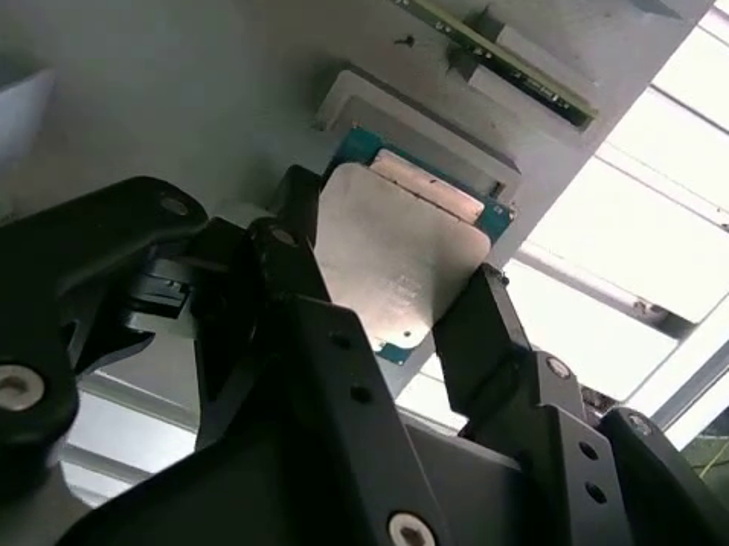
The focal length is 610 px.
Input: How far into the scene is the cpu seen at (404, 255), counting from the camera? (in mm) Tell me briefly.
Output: Its depth is about 146 mm.
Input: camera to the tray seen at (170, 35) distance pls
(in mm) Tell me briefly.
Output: Estimated at 157 mm.
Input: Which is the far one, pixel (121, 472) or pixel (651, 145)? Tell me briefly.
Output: I'd go with pixel (121, 472).
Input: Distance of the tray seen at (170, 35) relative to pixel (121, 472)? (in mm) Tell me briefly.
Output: ~175 mm
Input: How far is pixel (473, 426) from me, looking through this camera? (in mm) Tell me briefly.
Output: About 125 mm from the camera.
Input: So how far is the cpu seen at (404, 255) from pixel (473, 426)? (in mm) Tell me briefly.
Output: That's roughly 44 mm.
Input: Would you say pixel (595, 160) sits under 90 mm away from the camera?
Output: nope
